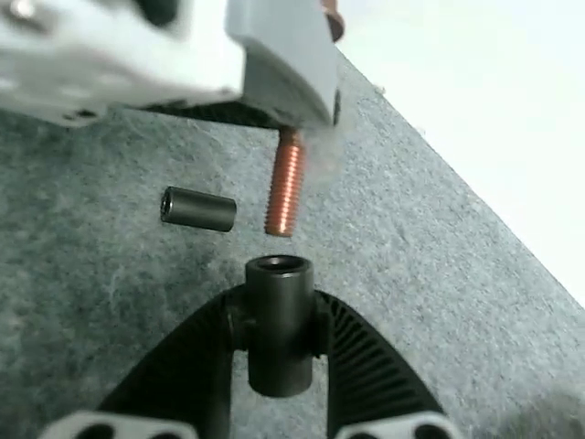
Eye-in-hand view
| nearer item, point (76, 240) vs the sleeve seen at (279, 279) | The sleeve seen at (279, 279) |
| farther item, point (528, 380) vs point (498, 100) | Point (498, 100) |
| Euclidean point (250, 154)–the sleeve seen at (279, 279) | 162 millimeters |
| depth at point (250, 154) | 256 millimeters |
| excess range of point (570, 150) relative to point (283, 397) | 244 millimeters |
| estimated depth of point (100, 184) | 185 millimeters |
